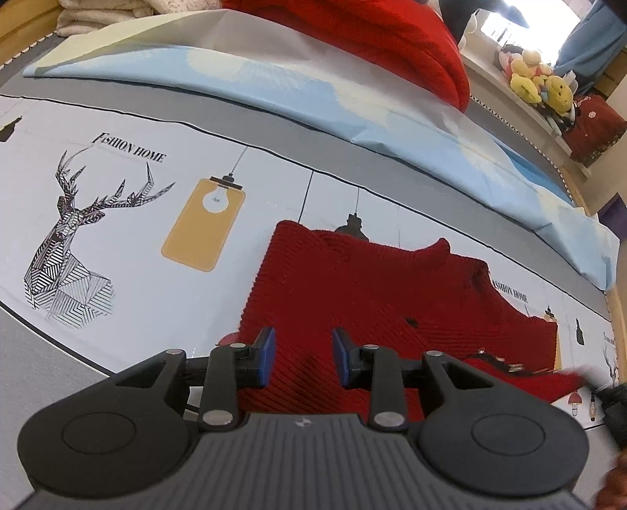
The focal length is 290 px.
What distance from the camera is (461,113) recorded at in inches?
20.88

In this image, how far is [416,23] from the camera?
383 mm

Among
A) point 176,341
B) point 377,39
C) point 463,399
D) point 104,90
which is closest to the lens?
point 463,399

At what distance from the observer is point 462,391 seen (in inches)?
2.64

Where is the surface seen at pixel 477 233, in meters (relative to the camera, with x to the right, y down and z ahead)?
(0.296, -0.051, 0.442)

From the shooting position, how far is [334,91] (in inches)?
19.32

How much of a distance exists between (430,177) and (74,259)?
544mm

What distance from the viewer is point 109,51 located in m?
0.37

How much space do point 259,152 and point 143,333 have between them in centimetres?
27.4

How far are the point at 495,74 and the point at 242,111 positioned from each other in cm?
115.3

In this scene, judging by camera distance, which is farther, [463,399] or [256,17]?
[256,17]

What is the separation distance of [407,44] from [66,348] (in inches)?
26.80

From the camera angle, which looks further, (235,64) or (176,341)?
(235,64)

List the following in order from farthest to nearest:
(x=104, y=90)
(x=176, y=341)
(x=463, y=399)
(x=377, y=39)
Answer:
(x=377, y=39) > (x=104, y=90) > (x=176, y=341) > (x=463, y=399)

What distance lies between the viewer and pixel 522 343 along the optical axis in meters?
0.33

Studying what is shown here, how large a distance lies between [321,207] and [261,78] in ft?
0.95

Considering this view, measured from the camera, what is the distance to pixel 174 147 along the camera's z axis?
0.34 meters

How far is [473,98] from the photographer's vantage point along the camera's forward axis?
0.87 metres

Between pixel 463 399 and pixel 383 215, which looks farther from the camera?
pixel 383 215

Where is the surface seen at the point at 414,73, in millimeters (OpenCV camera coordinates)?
(222, -386, 475)

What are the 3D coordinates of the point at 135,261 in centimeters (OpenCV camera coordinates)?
(-16.9, -0.1, 25.6)

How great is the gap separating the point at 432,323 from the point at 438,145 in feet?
1.28

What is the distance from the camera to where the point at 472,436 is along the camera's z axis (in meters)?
0.05
